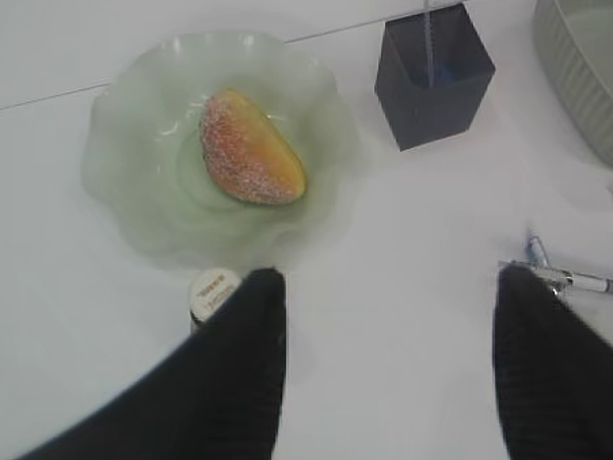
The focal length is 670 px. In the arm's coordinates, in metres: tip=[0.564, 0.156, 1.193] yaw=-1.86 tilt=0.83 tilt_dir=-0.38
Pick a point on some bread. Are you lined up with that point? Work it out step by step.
Bread: pixel (252, 148)
Where the gripper would land if lowered straight down: (327, 434)
Error right in the image ≈ -0.072 m
Error up in the image ≈ 0.207 m
Image right, in the arm's axes = (cos(yaw), sin(yaw)) = (cos(-1.86), sin(-1.86)) = (-0.285, -0.958)
Image up, in the arm's axes = (-sin(yaw), cos(yaw)) = (0.958, -0.285)
Move = error right × image right + error up × image up = -0.072 × (-0.285, -0.958) + 0.207 × (0.958, -0.285) = (0.219, 0.010) m
Goal = tip + move = (0.564, 0.156) + (0.219, 0.010) = (0.783, 0.166) m
Distance to move = √(0.219² + 0.010²) = 0.219 m
Lined up (within 0.02 m)? 0.219 ≥ 0.02, so no
